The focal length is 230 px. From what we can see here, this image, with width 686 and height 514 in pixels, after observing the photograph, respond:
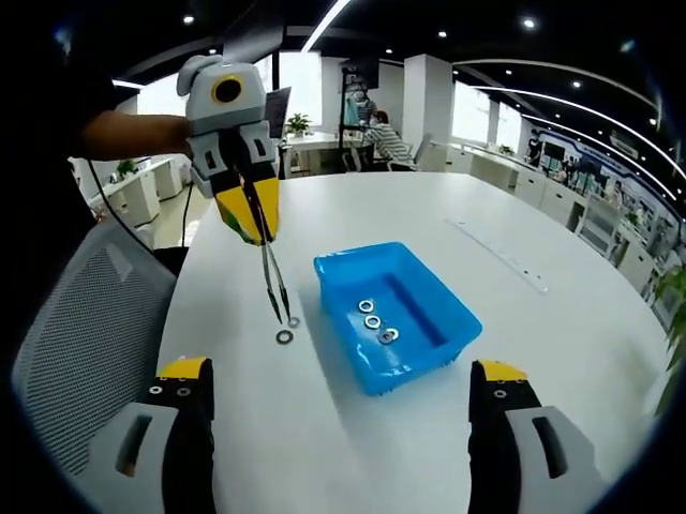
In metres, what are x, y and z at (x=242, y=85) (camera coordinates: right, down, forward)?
(-0.087, -0.152, 0.135)

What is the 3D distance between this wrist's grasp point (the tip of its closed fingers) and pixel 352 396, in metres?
0.082

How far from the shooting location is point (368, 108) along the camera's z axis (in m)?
1.696

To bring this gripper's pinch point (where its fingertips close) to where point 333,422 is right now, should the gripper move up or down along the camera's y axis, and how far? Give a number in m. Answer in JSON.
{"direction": "down", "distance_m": 0.076}

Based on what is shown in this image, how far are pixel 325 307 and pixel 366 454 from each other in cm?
17.5

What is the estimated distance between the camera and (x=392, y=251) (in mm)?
300

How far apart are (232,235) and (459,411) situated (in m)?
0.469

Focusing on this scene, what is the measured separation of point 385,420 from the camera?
16.0cm

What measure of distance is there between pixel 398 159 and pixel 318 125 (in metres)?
2.436

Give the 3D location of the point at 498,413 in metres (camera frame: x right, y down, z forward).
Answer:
(0.054, 0.053, 0.052)

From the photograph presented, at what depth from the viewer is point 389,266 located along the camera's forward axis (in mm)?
312

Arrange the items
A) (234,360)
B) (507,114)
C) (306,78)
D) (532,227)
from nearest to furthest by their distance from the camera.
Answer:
(234,360) < (532,227) < (306,78) < (507,114)

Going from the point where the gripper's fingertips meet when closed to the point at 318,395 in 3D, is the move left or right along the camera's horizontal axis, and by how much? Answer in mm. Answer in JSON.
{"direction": "left", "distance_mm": 28}

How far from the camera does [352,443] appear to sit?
142mm

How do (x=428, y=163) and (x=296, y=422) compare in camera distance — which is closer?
(x=296, y=422)

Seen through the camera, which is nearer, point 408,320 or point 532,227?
point 408,320

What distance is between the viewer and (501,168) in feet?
8.312

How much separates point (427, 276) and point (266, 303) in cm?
20.0

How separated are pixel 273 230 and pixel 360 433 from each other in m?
0.177

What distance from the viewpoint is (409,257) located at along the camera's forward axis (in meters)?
0.280

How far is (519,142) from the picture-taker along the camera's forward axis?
4.172 metres

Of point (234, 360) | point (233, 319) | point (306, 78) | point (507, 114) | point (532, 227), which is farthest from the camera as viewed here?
point (507, 114)

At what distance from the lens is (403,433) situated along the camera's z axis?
149mm

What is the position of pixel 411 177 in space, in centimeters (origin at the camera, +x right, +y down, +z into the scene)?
(26.4, -33.7, 83.0)

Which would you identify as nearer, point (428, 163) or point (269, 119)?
point (269, 119)

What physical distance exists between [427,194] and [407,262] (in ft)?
1.530

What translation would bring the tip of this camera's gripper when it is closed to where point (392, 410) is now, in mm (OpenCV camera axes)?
(39, 71, 42)
